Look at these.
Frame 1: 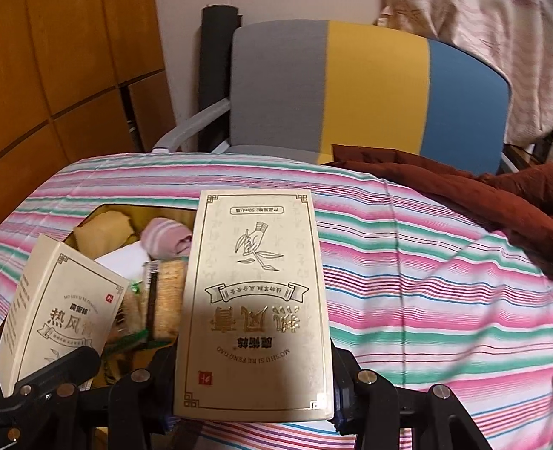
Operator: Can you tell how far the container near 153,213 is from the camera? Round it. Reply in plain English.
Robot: It's about 0.33 metres away.
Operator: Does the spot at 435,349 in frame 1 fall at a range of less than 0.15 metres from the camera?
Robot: No.
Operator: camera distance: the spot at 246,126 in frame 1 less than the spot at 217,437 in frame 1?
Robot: No.
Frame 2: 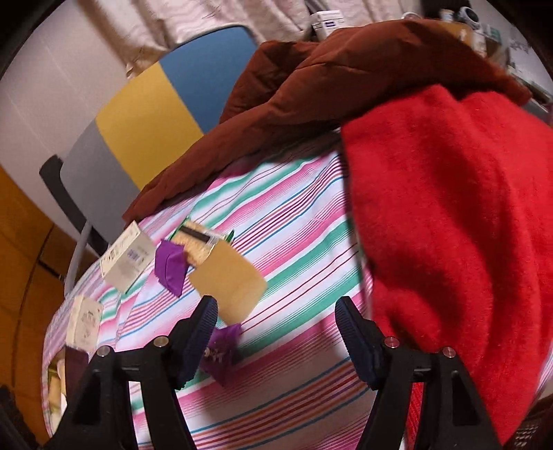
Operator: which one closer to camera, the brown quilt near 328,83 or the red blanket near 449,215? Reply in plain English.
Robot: Going with the red blanket.
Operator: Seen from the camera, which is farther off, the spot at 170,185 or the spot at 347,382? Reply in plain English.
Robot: The spot at 170,185 is farther.
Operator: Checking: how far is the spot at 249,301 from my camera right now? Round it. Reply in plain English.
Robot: It's about 0.19 metres away.
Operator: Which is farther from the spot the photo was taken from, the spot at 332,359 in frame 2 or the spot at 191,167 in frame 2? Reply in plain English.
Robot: My answer is the spot at 191,167 in frame 2.
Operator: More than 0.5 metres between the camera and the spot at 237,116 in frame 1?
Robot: Yes.
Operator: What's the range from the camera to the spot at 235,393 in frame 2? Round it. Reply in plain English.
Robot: Close to 0.15 metres.
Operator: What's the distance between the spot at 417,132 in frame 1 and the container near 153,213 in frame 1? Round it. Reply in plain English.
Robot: Roughly 0.90 metres.
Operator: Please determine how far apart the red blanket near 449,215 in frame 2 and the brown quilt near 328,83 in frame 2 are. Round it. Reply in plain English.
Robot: approx 0.17 metres
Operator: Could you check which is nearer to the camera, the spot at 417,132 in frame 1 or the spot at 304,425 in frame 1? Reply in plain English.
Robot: The spot at 304,425 in frame 1 sits closer.
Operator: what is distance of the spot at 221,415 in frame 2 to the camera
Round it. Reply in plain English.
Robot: The depth is 0.14 metres.
